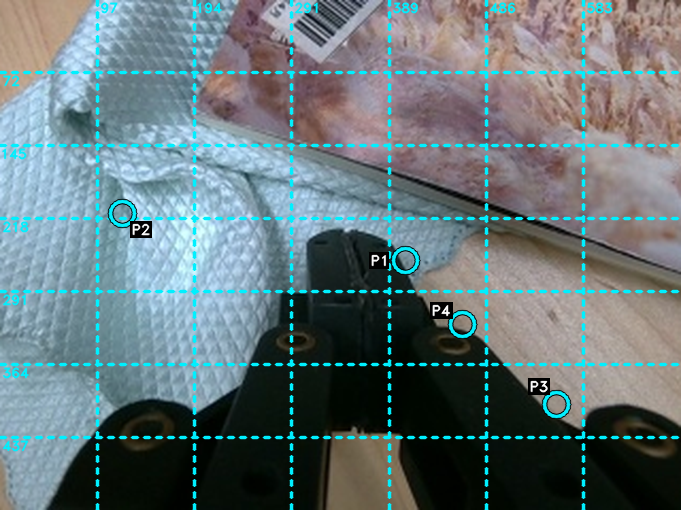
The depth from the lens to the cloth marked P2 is 3.9in.
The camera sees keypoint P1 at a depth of 4.0in.
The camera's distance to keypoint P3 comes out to 4.5in.
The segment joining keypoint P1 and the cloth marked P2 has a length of 2.5in.
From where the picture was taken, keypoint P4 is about 4.6in away.
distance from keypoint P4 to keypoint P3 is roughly 1.1in
